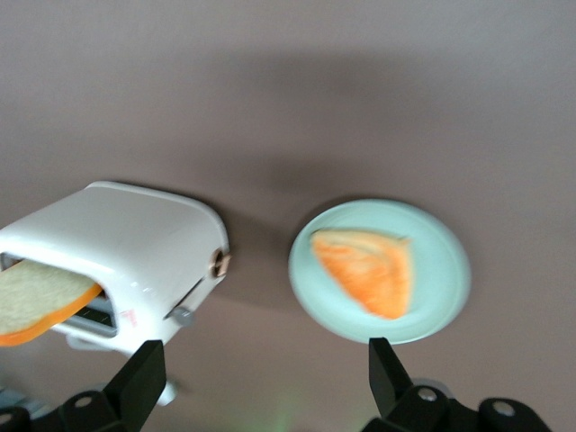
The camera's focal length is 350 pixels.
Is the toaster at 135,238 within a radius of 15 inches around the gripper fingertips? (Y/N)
Y
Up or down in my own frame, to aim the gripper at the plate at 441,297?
down
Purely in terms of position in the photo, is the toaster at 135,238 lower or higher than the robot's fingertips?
higher
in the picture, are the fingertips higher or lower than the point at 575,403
higher
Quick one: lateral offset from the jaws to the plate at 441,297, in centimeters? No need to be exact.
right 18 centimeters
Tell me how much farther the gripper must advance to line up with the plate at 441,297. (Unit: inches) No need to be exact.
10 inches
